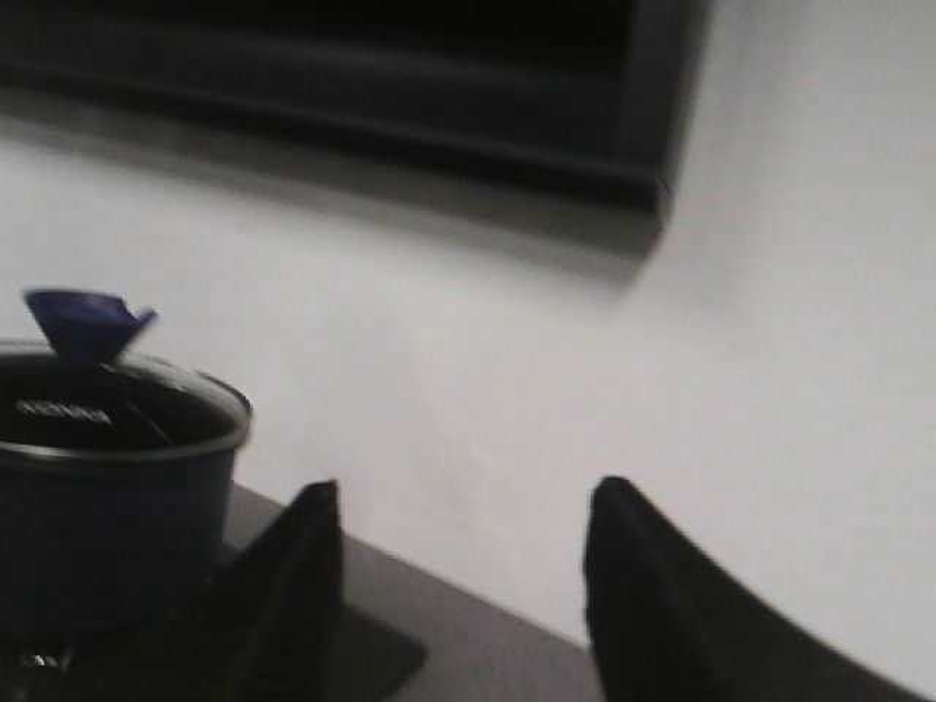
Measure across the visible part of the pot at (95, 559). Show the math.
True size ≈ 15.8 cm
Edge pixels: (125, 310), (125, 625)
Size in pixels = 625 - 310 = 315 px
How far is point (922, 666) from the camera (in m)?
0.467
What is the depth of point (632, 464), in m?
0.530
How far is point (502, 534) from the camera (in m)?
0.564
